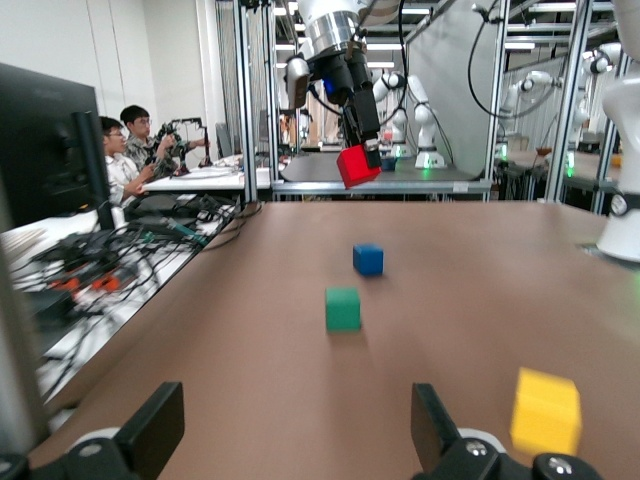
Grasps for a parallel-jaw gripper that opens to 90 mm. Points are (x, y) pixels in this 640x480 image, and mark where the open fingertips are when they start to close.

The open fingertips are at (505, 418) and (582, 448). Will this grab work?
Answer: Yes

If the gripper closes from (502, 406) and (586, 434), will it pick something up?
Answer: Yes

